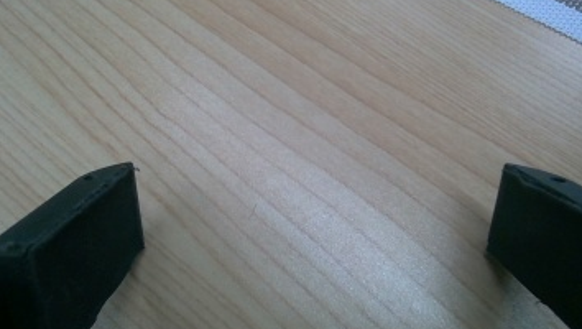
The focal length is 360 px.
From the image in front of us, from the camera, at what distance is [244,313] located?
90 millimetres

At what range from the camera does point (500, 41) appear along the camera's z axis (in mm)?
129

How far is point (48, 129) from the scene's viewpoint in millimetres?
111

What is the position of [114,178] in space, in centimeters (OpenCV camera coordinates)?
(-3.7, 0.3, 7.4)

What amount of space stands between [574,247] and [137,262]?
9.7cm

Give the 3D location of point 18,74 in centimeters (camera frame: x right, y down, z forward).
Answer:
(-9.4, -3.1, 11.9)

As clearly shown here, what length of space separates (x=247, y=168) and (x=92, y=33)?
0.08 metres

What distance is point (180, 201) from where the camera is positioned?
0.334ft

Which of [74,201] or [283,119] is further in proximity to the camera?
[283,119]

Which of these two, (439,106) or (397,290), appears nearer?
(397,290)

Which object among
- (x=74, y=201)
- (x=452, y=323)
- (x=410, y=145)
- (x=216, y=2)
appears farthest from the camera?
(x=216, y=2)

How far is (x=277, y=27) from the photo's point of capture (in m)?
0.13

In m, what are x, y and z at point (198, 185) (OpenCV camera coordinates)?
(-0.027, 0.006, 0.104)

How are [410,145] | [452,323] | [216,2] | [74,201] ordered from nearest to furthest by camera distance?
[74,201] → [452,323] → [410,145] → [216,2]

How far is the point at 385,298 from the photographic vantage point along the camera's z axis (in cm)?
9.3

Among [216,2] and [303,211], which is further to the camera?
[216,2]

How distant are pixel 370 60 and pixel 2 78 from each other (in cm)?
12.7

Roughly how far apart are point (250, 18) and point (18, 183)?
0.306 feet

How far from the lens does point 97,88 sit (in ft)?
0.39

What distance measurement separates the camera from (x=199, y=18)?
0.431 ft

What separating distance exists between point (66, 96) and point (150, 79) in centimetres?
2.8

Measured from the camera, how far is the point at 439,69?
0.403 ft

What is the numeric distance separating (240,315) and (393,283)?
0.04 metres
